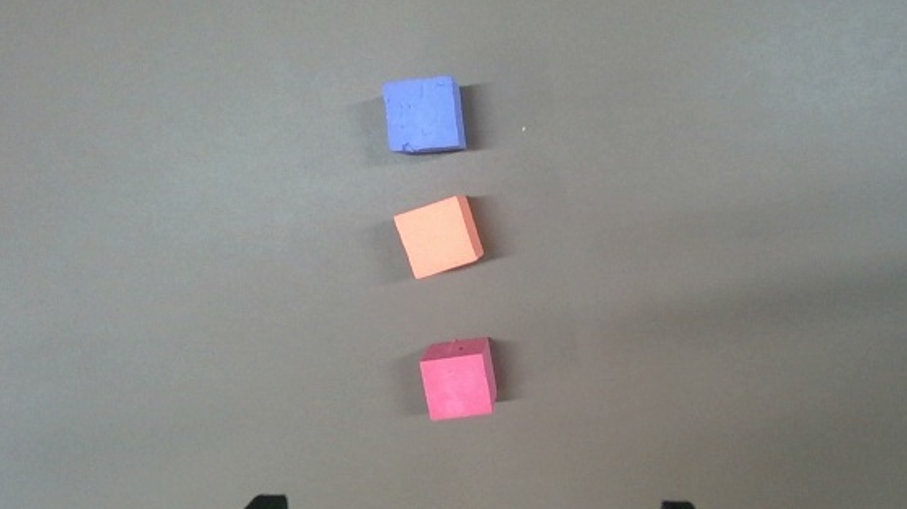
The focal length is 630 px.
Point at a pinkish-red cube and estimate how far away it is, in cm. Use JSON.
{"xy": [458, 381], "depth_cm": 58.7}
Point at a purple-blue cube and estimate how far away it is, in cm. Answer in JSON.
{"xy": [425, 115], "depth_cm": 54.2}
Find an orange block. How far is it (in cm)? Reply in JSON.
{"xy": [438, 237], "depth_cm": 55.5}
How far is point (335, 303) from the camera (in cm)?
63.5
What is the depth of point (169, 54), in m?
0.594
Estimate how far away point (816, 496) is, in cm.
65.6
